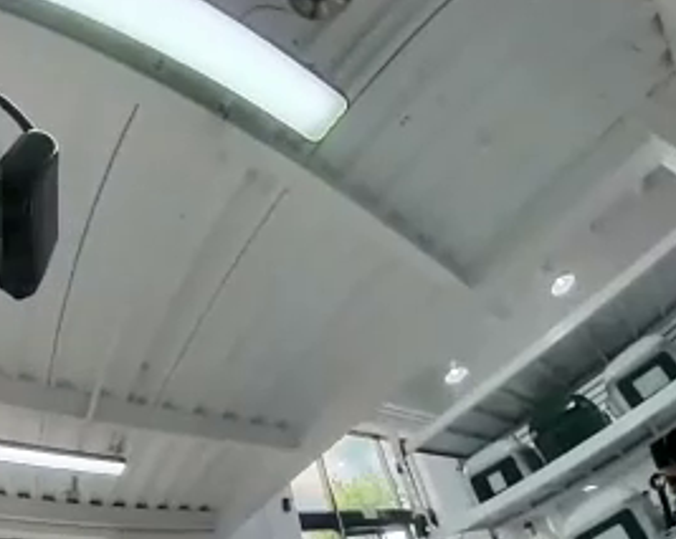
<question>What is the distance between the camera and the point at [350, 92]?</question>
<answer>1775 mm</answer>
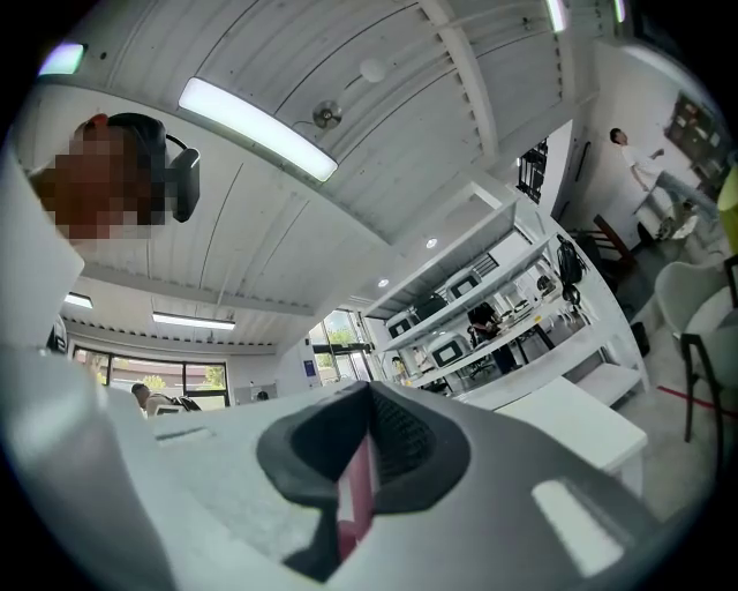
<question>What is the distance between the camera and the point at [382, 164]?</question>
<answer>1638 mm</answer>
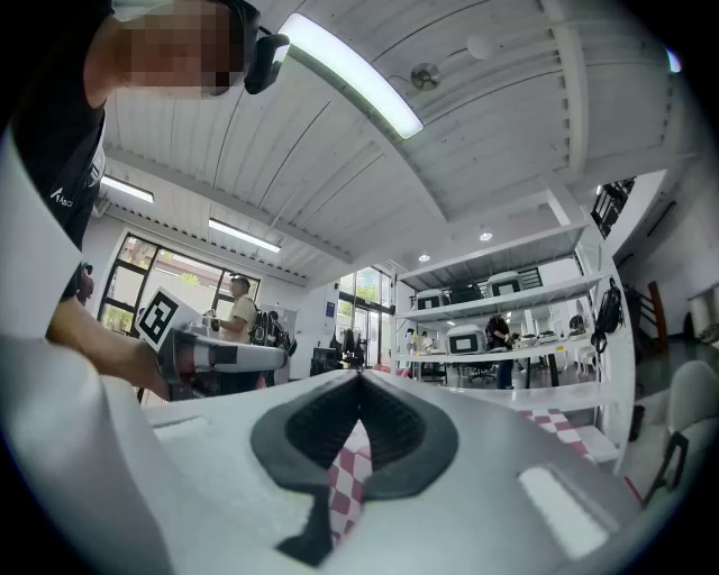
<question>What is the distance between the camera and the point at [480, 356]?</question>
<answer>1083 mm</answer>
